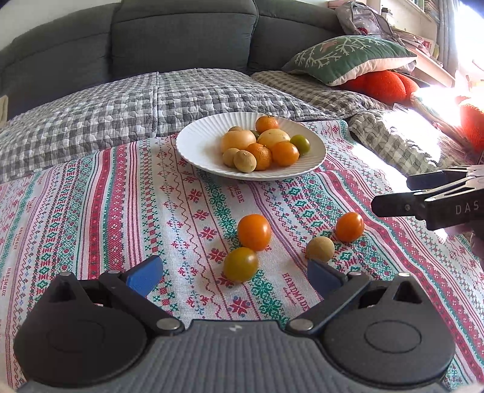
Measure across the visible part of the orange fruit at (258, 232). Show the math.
True span ≈ 3.2 cm
Opposite edges: (237, 232), (272, 232)
Span in pixels = 272 - 237 = 35 px
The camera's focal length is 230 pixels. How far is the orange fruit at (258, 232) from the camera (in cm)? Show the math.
Depth = focal length * true span / span in pixels = 230 * 3.2 / 35 = 21.0 cm
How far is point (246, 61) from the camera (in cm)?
78.6
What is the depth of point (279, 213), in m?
0.251
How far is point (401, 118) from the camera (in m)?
0.390
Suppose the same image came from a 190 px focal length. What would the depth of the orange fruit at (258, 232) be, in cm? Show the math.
Depth = focal length * true span / span in pixels = 190 * 3.2 / 35 = 17.4 cm
